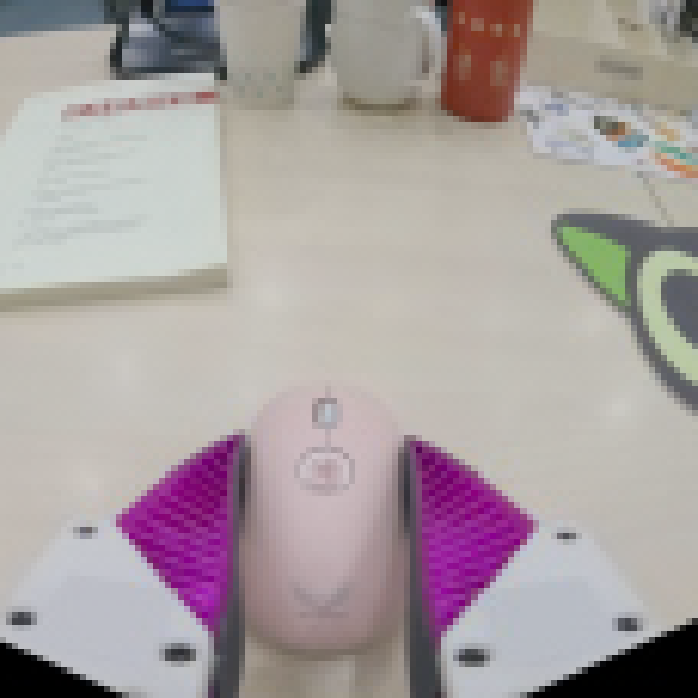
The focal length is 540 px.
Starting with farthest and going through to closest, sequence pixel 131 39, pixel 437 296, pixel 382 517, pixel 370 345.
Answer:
pixel 131 39 → pixel 437 296 → pixel 370 345 → pixel 382 517

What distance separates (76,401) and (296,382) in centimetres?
9.9

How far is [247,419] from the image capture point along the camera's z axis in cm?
22.0

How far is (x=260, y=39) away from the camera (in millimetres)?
339

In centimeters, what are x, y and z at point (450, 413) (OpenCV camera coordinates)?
(4.3, 2.9, 22.8)

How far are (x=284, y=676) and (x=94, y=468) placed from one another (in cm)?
11.0

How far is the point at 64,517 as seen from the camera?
0.182m

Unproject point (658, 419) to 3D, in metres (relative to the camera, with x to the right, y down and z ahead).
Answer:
(0.148, 0.041, 0.227)

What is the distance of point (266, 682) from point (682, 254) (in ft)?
1.100

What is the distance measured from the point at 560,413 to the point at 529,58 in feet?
1.212

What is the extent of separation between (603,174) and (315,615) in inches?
14.25

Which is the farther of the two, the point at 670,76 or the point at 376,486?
the point at 670,76

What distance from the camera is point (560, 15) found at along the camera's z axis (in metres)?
0.433

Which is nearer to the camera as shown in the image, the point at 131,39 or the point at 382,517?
the point at 382,517

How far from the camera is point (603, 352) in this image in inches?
9.92

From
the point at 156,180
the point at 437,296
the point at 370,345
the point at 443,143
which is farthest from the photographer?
the point at 443,143

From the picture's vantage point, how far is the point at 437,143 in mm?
366

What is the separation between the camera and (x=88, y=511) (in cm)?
18.6

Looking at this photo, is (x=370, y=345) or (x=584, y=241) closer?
(x=370, y=345)

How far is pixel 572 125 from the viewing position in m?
0.403

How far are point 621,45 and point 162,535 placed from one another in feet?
1.834

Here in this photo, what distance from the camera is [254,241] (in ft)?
0.944

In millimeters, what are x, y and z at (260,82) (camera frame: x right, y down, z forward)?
(-68, -201, 370)
